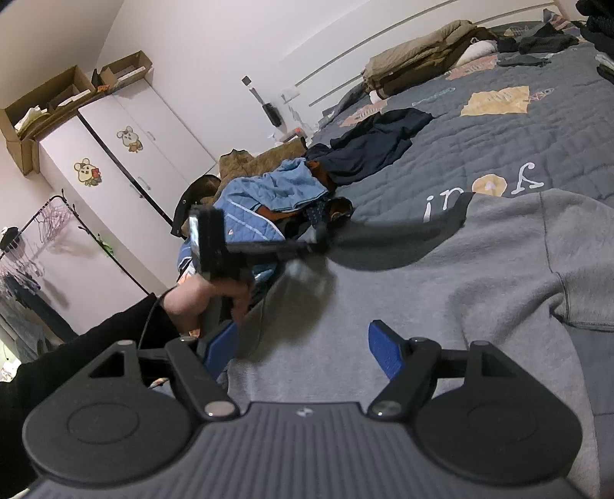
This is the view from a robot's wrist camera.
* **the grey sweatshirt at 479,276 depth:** 25.9 cm.
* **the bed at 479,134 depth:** 46.2 cm.
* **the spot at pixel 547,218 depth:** 24.1 cm.
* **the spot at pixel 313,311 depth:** 38.8 cm.
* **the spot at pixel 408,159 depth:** 58.4 cm.
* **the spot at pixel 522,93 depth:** 46.5 cm.
